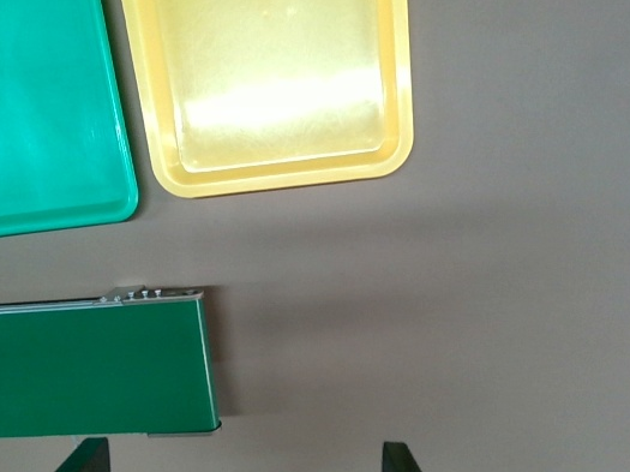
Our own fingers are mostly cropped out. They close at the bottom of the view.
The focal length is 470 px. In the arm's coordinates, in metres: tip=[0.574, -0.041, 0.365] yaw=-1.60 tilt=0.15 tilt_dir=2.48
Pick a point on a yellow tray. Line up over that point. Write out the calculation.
Yellow tray: at (271, 89)
Spot straight below the gripper: (297, 259)
Error right in the image ≈ -0.024 m
Error up in the image ≈ 0.178 m
Image right, in the arm's axes = (cos(yaw), sin(yaw)) = (cos(-1.60), sin(-1.60)) = (-0.029, -1.000)
Image up, in the arm's axes = (-sin(yaw), cos(yaw)) = (1.000, -0.029)
Move = error right × image right + error up × image up = -0.024 × (-0.029, -1.000) + 0.178 × (1.000, -0.029) = (0.179, 0.019) m
Goal = tip + move = (0.574, -0.041) + (0.179, 0.019) = (0.753, -0.022) m
Distance to move = √(0.179² + 0.019²) = 0.180 m
Lined up before the move (within 0.02 m)? 0.180 ≥ 0.02, so no
